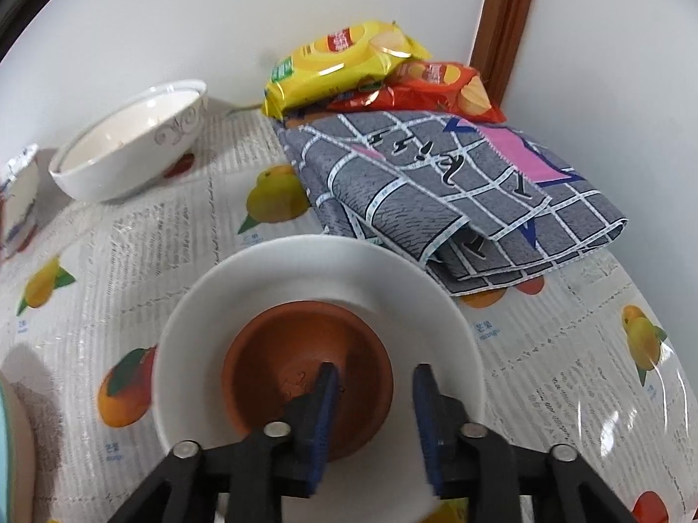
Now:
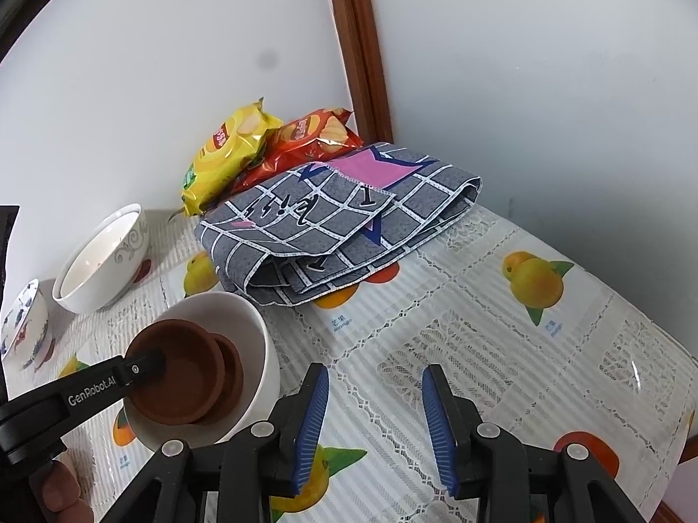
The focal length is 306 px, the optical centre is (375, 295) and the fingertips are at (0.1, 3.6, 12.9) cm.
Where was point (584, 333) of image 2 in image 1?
[667, 403]
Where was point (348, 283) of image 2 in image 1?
[502, 284]
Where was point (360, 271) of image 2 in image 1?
[515, 274]
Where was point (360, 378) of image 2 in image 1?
[508, 408]
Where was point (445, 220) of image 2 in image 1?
[588, 248]
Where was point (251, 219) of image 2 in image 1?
[379, 150]
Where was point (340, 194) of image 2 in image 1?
[489, 168]
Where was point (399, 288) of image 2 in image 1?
[544, 307]
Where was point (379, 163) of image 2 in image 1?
[527, 152]
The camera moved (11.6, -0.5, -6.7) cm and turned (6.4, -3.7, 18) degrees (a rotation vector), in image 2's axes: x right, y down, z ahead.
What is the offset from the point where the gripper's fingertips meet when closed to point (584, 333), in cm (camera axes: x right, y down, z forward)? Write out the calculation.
In image 1: (667, 403)
Lens distortion: too large to triangulate
Estimated depth ≈ 19.9 cm
Right of the camera ≈ 16.5 cm
Down from the camera ≈ 3.0 cm
From the fingertips = (right, down, depth) - fingertips = (16.5, 3.0, 19.9) - (0.1, 3.6, 12.9) = (16.4, -0.6, 7.0) cm
If I closed now, would that point be between the fingertips? no
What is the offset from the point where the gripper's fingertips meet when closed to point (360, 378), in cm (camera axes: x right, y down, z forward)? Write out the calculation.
In image 1: (508, 408)
Lens distortion: too large to triangulate
Estimated depth ≈ 20.8 cm
Right of the camera ≈ -1.0 cm
Down from the camera ≈ 5.8 cm
From the fingertips = (right, down, depth) - fingertips = (-1.0, 5.8, 20.8) - (0.1, 3.6, 12.9) = (-1.1, 2.2, 7.9) cm
If I closed now, would that point be between the fingertips? no
